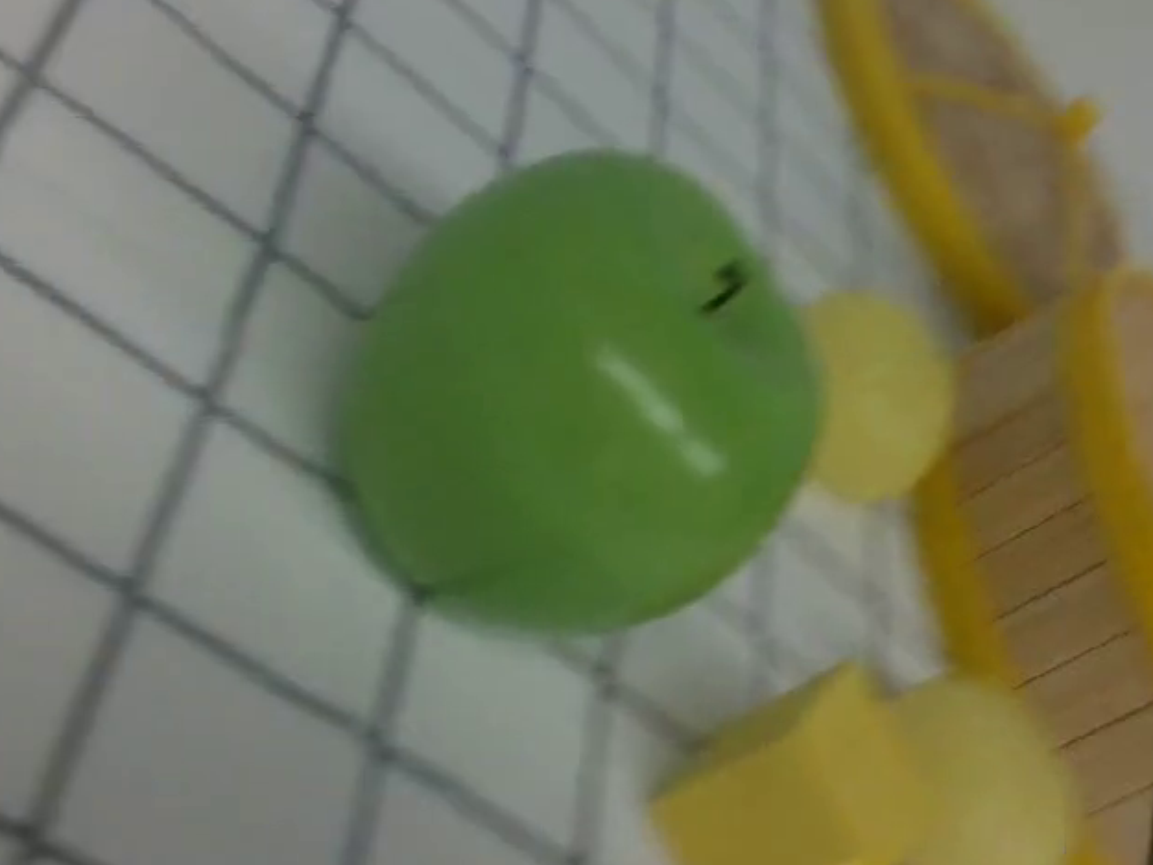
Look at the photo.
Looking at the green apple, how wide is it? ~3.0 in
Let me check the distance from the green apple @ column 587, row 379 to the yellow cube @ column 792, row 812. ~3.9 in
